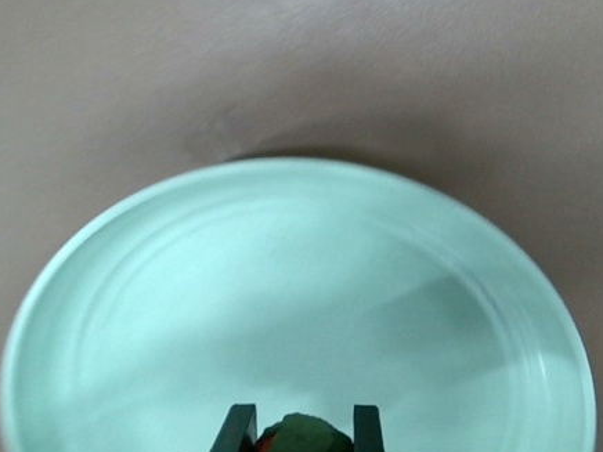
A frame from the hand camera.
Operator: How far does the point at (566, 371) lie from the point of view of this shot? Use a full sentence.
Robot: The distance from the camera to the point at (566, 371) comes out to 167 mm.
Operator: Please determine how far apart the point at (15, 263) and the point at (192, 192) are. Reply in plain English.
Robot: Straight-line distance, the point at (15, 263) to the point at (192, 192): 80 mm.
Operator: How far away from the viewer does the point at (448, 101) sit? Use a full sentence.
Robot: The distance between the lens and the point at (448, 101) is 166 mm.
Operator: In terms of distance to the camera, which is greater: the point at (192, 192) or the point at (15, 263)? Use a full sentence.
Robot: Of the pair the point at (192, 192) and the point at (15, 263), the one farther out is the point at (15, 263).
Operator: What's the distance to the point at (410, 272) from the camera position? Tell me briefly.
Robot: The point at (410, 272) sits 176 mm from the camera.
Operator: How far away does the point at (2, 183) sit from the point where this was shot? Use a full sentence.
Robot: Seen from the camera, the point at (2, 183) lies at a depth of 189 mm.
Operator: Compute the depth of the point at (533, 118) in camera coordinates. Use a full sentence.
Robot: The point at (533, 118) appears at a camera distance of 164 mm.
